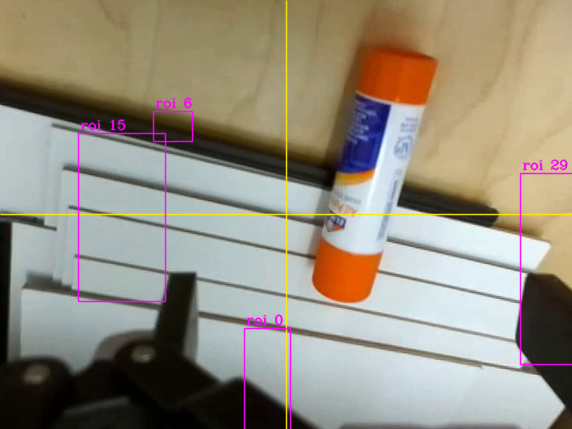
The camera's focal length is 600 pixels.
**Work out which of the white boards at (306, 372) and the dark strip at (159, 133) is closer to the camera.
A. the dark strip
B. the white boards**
A

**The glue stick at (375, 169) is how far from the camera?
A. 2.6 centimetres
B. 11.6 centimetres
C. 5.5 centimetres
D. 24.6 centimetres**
D

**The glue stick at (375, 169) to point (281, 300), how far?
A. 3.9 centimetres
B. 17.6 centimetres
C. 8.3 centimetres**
C

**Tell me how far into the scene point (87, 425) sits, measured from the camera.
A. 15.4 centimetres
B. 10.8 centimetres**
B

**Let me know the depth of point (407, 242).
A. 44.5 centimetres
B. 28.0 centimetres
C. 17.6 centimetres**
B

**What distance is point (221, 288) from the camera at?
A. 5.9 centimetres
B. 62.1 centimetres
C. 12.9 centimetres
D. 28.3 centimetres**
D

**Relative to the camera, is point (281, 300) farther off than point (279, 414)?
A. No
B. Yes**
B

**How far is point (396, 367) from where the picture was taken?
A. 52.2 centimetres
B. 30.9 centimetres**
B

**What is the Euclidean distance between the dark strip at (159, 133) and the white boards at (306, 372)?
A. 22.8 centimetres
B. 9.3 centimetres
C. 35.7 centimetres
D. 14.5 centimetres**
D

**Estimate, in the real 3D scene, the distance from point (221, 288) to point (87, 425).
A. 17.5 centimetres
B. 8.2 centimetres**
A

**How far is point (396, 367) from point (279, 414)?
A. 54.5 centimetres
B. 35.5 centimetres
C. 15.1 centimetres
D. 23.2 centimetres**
D

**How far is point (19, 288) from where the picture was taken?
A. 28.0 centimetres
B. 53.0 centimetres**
A

